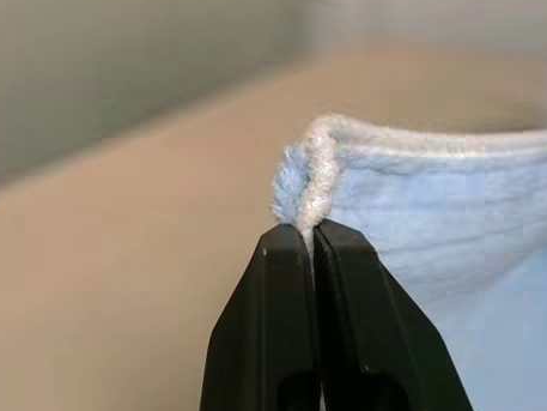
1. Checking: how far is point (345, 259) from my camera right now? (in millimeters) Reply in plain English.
In camera coordinates, point (345, 259) has a depth of 76 mm.
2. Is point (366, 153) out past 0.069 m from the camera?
yes
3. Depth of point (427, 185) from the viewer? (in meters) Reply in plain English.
Point (427, 185) is at a depth of 0.110 m.
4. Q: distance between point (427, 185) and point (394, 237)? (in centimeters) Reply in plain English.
The distance from point (427, 185) to point (394, 237) is 1.4 cm.
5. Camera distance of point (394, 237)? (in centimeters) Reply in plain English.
From where the picture was taken, point (394, 237) is about 11.2 cm away.
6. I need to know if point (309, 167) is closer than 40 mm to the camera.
no
